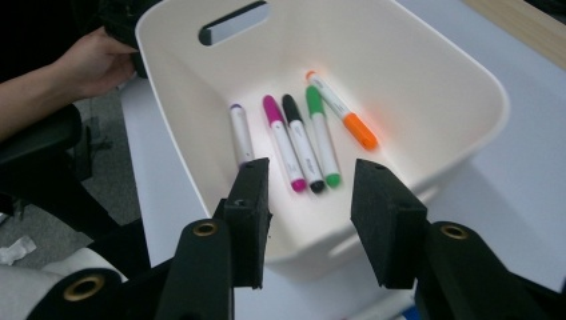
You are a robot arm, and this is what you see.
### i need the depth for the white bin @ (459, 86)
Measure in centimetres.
18.6 centimetres.

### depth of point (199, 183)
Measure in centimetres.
16.7 centimetres.

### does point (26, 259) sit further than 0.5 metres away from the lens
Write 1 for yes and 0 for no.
1

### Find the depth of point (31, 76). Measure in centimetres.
34.7 centimetres.

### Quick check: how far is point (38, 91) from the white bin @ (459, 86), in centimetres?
44.5 centimetres.

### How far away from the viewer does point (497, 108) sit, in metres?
0.155 metres.

